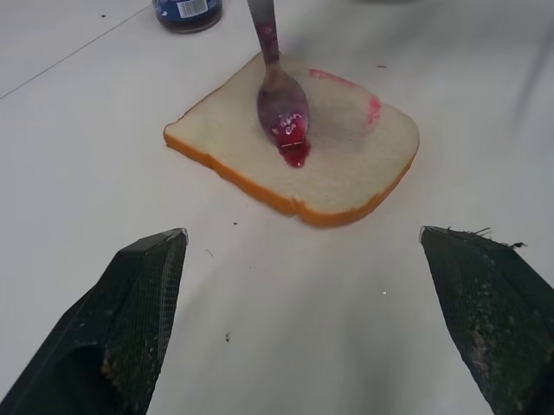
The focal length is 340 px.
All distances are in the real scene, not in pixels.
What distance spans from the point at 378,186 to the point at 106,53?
25.0cm

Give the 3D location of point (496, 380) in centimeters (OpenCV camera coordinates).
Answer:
(4.5, 3.6, 7.0)

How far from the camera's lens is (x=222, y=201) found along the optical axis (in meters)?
0.194

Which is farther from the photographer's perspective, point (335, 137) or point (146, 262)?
point (335, 137)

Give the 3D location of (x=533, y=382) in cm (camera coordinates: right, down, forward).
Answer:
(4.5, 3.1, 6.0)

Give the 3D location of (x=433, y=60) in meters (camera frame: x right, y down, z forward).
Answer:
(0.113, -0.108, 0.247)

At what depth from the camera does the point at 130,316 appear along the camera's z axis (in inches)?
2.56

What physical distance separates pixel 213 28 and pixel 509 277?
0.298 meters

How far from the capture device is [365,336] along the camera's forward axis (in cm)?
14.7

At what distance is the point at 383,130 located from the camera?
20.2 centimetres

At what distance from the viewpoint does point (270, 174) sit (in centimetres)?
19.2

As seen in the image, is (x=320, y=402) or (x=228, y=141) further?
(x=228, y=141)

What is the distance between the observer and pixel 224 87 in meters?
0.228

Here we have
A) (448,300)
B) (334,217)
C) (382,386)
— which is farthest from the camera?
(334,217)

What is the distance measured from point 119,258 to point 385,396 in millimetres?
117

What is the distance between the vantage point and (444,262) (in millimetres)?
89

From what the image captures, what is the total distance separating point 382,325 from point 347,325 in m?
0.015

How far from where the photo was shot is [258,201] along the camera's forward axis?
7.55 inches

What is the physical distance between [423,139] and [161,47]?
217mm

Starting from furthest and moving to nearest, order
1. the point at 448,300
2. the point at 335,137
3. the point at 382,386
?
1. the point at 335,137
2. the point at 382,386
3. the point at 448,300

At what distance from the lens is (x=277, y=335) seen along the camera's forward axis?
0.499 feet

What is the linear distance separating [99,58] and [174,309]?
268 millimetres

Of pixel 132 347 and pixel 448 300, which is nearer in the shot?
pixel 132 347
